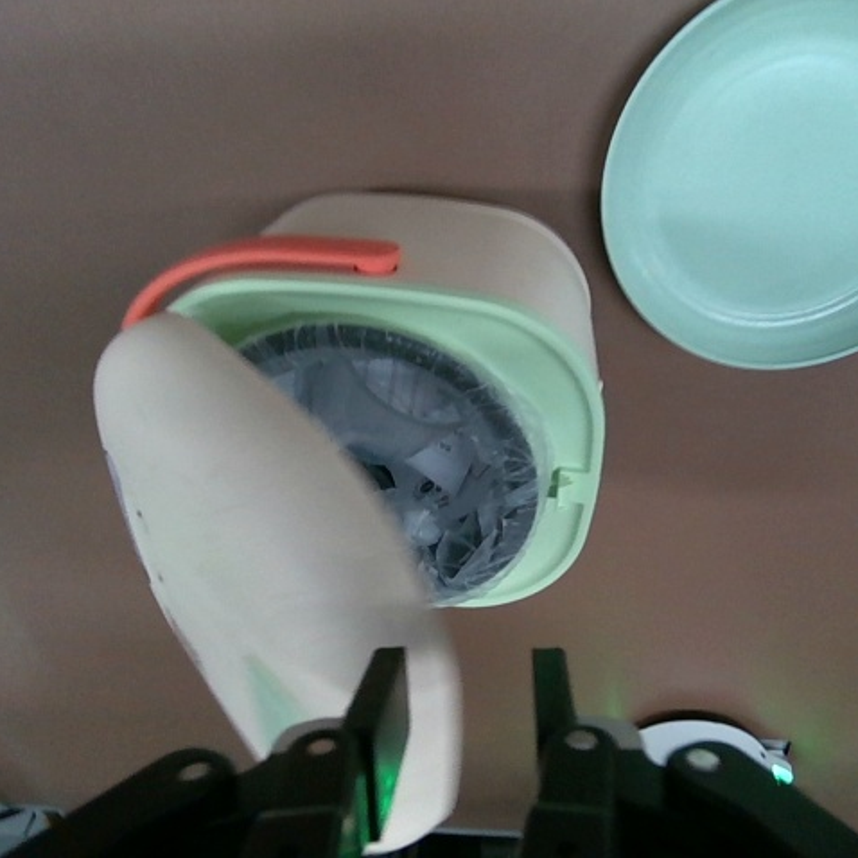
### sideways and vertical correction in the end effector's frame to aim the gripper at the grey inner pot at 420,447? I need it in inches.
Move 1.2 inches left and 1.1 inches up.

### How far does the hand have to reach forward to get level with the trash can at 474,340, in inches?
About 4.1 inches, forward only.

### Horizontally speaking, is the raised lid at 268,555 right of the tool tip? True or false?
False.

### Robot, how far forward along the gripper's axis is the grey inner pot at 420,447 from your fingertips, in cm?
That'd be 13.3 centimeters.

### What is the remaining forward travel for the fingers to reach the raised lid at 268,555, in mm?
23 millimeters ahead.

